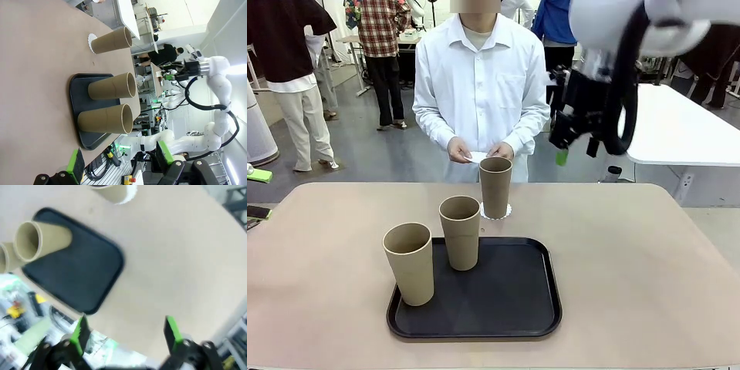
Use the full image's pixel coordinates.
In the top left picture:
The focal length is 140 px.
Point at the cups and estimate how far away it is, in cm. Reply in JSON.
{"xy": [112, 85], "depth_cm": 44.5}
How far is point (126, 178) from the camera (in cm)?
96.5
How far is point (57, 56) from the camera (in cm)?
37.0
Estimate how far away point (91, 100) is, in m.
0.518
